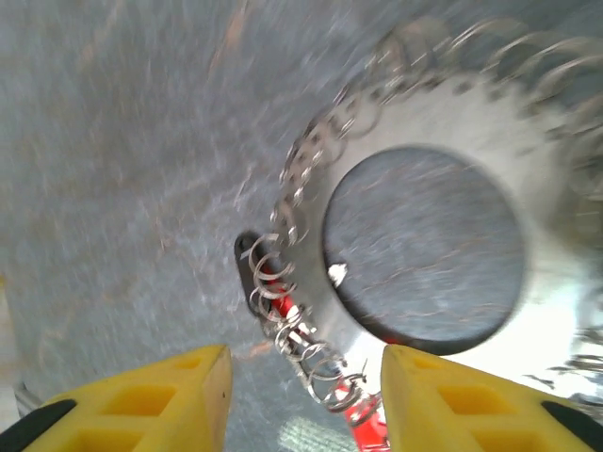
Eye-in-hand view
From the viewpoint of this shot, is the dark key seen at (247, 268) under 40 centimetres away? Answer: Yes.
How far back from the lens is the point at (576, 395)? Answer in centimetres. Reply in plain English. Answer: Around 12.7 centimetres.
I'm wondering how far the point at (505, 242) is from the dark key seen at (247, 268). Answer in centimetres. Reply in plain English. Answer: Around 13.6 centimetres, point to point.
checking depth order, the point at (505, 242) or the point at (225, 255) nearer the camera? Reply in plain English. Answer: The point at (505, 242) is the nearer one.
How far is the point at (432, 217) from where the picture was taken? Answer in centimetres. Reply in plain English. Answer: 14.7 centimetres.
